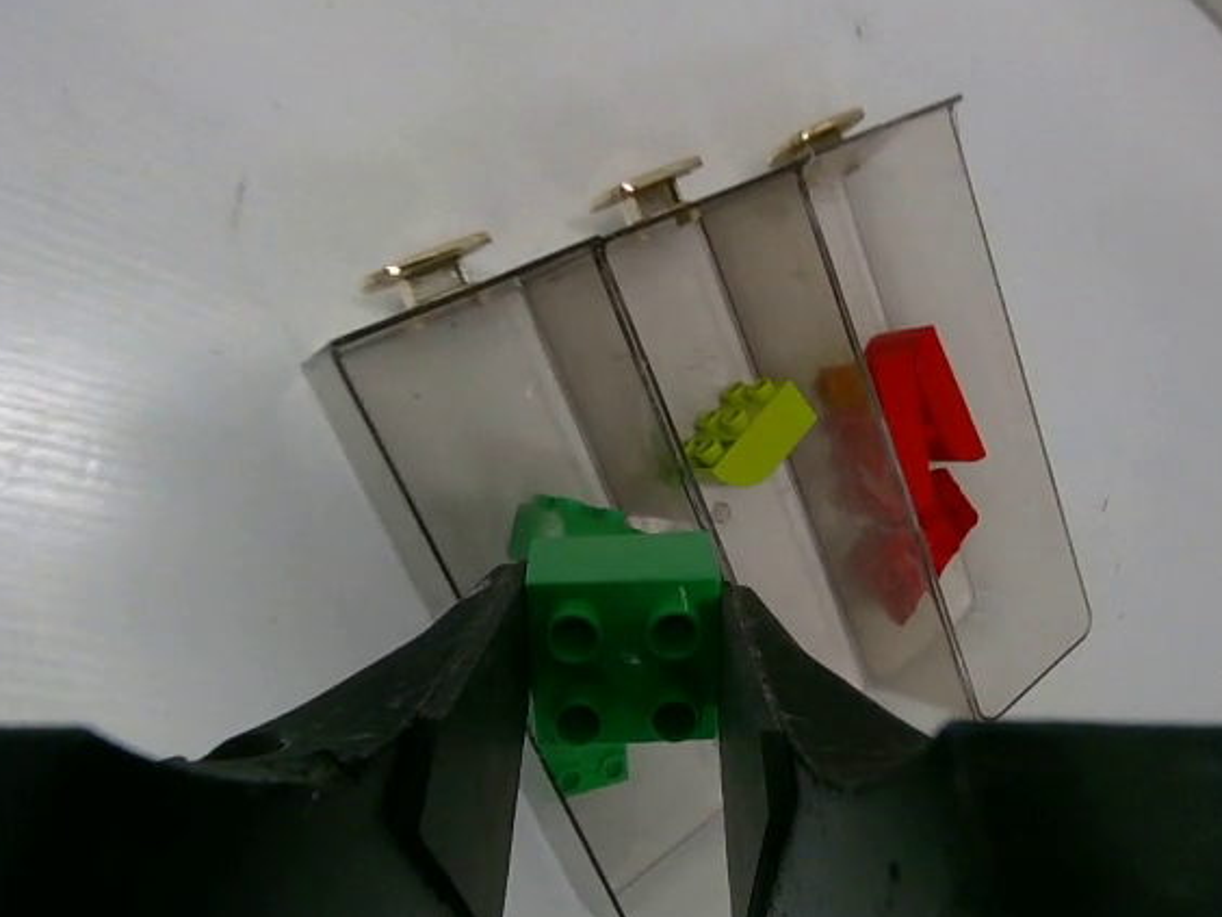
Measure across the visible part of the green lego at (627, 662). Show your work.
Physical span ~ 3.6 cm
Endpoints: (622, 536), (631, 742)
Span in the image = sqrt((631 - 622)**2 + (742 - 536)**2) = 206 px
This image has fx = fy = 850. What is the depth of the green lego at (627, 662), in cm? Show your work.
Depth = focal length * physical span / span in the image = 850 * 3.6 / 206 = 14.9 cm
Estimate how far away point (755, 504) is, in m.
0.344
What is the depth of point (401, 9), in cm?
26.7
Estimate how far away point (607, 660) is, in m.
0.143
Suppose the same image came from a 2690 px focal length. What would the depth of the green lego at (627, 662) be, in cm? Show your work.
Depth = focal length * physical span / span in the image = 2690 * 3.6 / 206 = 47.0 cm
